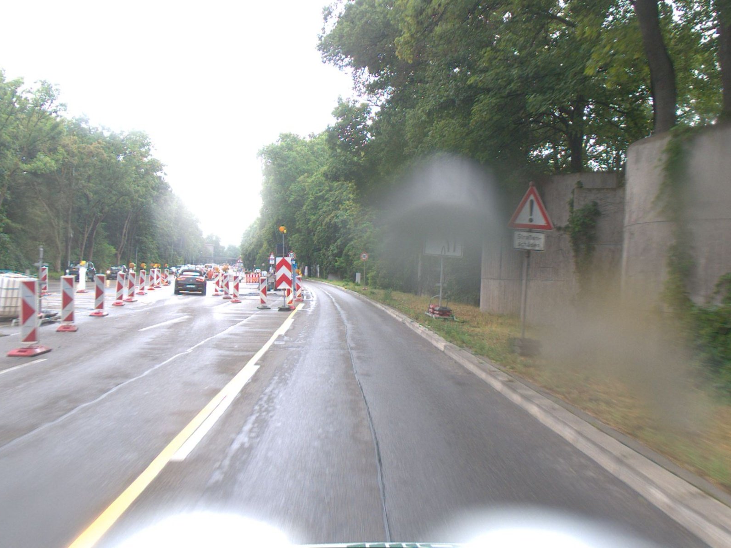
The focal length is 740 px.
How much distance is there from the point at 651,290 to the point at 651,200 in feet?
5.02

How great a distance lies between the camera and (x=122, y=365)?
11.8 meters

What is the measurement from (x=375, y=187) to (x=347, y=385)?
3907cm

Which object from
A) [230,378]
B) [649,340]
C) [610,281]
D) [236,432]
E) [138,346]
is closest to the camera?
[236,432]

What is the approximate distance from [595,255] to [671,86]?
261 inches

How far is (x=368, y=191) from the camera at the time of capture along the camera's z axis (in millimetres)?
47919

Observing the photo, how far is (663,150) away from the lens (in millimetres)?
12801

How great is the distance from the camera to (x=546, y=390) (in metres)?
9.01

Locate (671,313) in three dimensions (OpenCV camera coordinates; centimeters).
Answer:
(511, 62, 1233)

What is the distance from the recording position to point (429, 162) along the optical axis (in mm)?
22820

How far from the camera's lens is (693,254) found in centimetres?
1232

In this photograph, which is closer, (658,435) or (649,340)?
(658,435)

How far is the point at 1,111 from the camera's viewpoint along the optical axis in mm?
59015

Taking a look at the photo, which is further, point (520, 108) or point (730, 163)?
point (520, 108)

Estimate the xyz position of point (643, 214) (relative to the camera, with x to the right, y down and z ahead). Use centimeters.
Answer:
(510, -104, 1352)

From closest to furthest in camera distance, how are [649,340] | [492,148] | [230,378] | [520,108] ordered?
[230,378] → [649,340] → [492,148] → [520,108]

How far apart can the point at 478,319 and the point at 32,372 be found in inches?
576

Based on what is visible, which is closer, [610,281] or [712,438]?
[712,438]

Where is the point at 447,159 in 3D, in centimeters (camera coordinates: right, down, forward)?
(254, -336, 2270)

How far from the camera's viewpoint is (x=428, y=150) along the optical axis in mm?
25092

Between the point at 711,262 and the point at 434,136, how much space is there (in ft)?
50.1

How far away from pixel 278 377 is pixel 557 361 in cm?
428

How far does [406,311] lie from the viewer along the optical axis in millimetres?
26719
